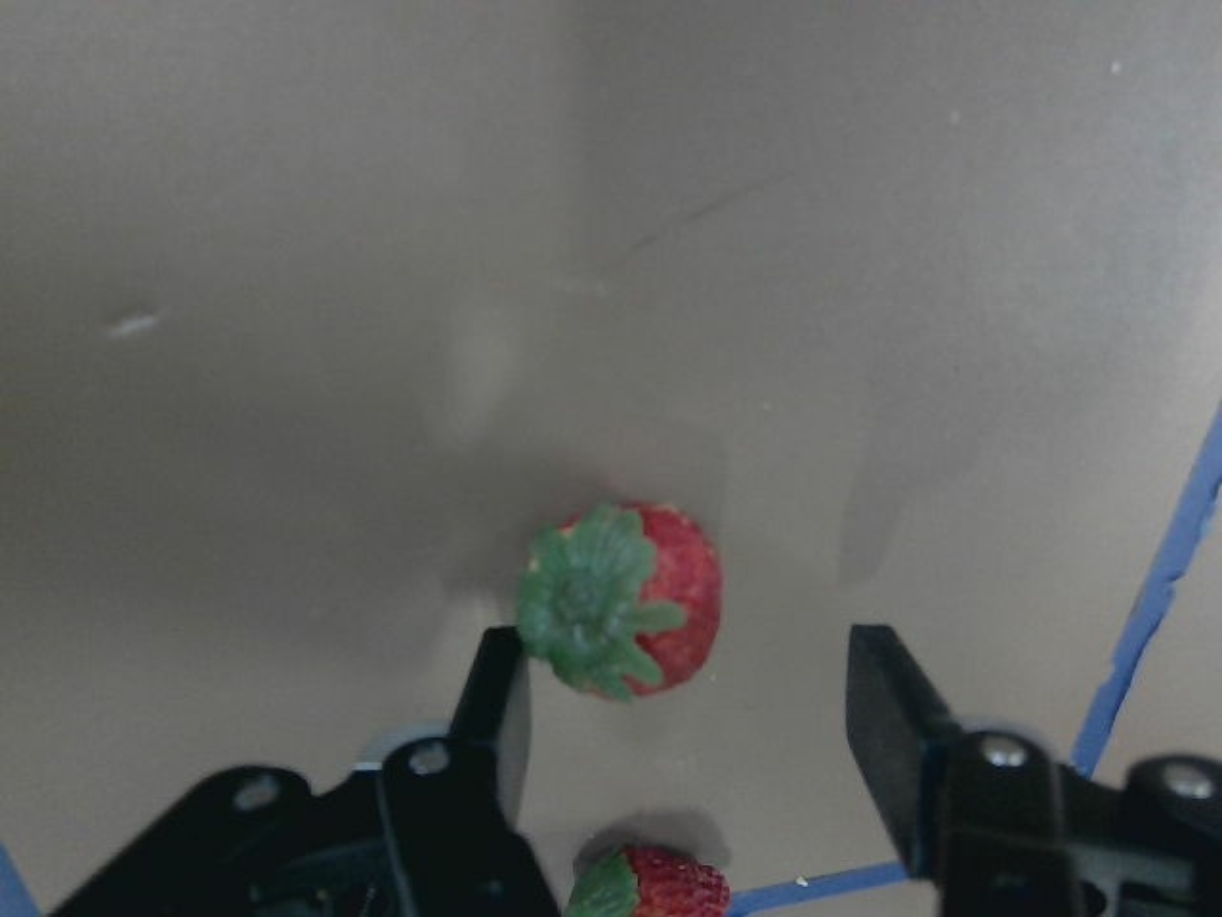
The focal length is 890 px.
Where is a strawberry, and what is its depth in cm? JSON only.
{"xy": [621, 583], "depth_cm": 12.2}
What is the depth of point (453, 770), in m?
0.106
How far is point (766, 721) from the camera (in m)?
0.188
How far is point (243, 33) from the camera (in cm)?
10.4
